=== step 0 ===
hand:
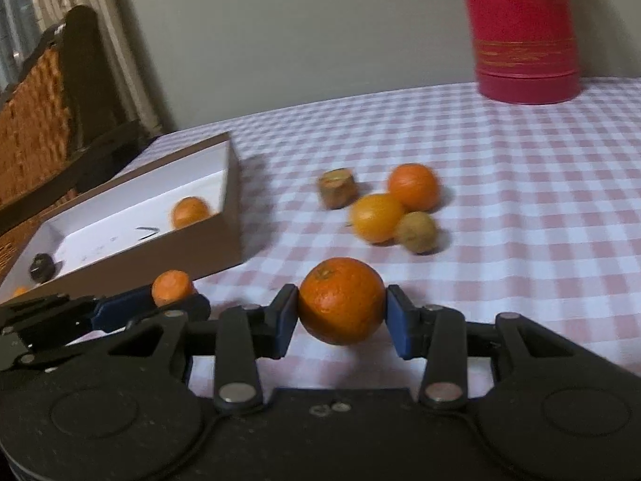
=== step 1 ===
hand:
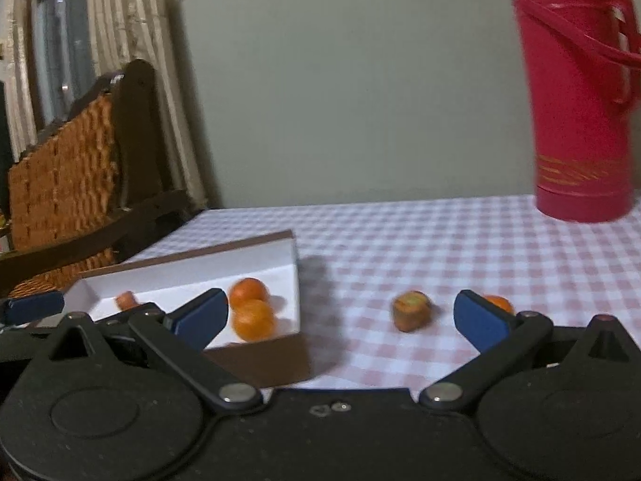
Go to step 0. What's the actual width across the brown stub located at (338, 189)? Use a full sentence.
Measured across, the brown stub located at (338, 189) comes to 3.2 cm.
